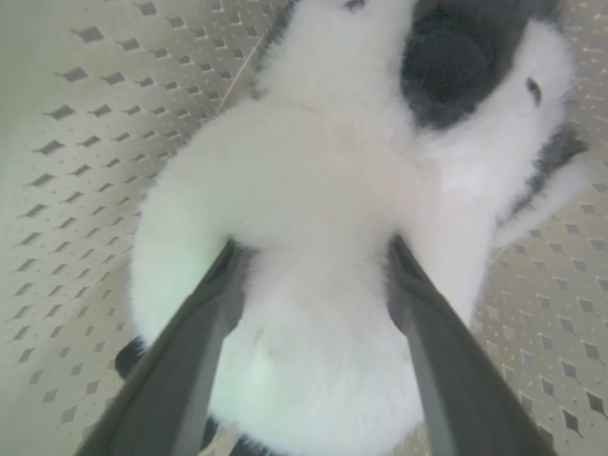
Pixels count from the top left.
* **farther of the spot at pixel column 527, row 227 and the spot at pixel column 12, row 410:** spot at pixel column 527, row 227
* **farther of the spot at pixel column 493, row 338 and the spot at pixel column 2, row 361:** spot at pixel column 493, row 338
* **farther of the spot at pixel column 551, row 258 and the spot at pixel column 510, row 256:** spot at pixel column 510, row 256
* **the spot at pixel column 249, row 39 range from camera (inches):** 6.3
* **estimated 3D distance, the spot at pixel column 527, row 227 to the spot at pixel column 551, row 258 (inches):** 1.0
